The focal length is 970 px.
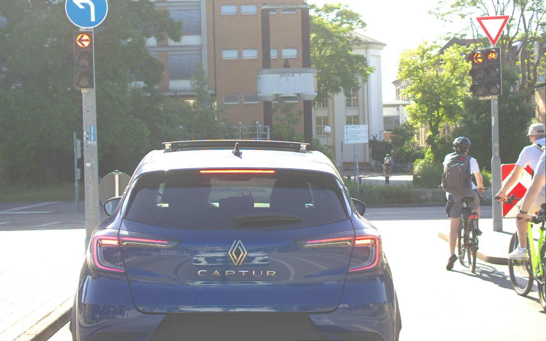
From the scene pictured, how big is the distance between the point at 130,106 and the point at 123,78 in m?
1.94

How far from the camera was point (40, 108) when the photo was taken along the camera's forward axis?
51.2 metres

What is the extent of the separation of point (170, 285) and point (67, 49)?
160ft

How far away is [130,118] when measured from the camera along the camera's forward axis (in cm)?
5381

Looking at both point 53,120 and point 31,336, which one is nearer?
point 31,336

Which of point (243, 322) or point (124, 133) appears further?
point (124, 133)

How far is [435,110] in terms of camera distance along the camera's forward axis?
79674 millimetres

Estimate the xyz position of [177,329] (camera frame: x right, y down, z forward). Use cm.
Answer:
(-46, 79, 481)

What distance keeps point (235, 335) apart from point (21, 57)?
4840 centimetres

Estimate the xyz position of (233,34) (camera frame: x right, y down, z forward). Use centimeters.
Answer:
(-304, -1073, 7943)

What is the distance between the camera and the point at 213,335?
4.90 meters

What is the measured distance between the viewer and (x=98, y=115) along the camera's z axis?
172 feet

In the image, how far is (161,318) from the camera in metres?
4.82

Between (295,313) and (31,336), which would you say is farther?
(31,336)

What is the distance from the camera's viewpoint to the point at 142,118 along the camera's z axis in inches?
2145

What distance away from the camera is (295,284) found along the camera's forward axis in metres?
4.86

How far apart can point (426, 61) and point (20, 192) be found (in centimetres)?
3844

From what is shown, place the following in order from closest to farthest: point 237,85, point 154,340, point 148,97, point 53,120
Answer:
point 154,340 → point 53,120 → point 148,97 → point 237,85

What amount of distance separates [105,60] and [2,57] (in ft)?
18.8

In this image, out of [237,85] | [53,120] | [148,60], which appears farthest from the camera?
[237,85]

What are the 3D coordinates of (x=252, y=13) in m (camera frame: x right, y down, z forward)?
(-1.55, -12.42, 79.48)

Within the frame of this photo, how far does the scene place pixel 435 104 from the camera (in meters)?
76.8

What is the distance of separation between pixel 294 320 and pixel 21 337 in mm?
3449
